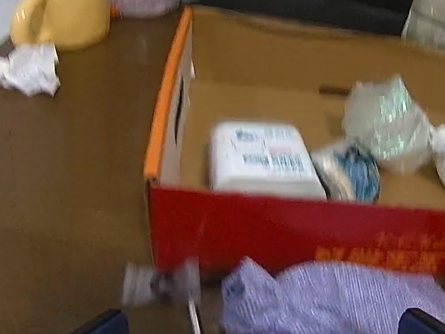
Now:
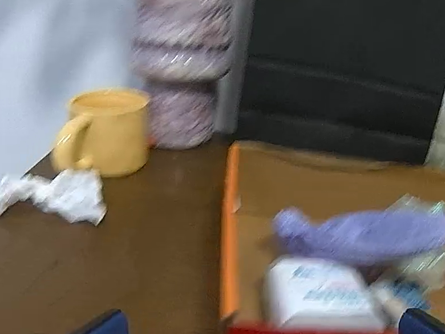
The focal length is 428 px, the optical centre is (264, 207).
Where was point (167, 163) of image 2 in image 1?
[131, 31]
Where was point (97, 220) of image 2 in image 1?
[51, 91]
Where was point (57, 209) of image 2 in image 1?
[14, 85]
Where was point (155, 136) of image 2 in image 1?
[118, 6]
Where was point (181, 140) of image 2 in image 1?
[146, 8]
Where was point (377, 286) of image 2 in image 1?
[324, 153]
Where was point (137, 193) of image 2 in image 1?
[96, 63]
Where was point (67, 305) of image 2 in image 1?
[17, 177]
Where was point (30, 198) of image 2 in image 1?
out of view
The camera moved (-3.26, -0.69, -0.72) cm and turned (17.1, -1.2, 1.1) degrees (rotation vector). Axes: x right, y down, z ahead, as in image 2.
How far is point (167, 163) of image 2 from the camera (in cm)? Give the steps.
Same point in image 1: (131, 31)
Lens distortion: too large to triangulate
Estimated depth ≈ 50.7 cm
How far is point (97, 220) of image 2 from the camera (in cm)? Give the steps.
Same point in image 1: (51, 91)
Lens distortion: too large to triangulate
Estimated depth ≈ 36.3 cm
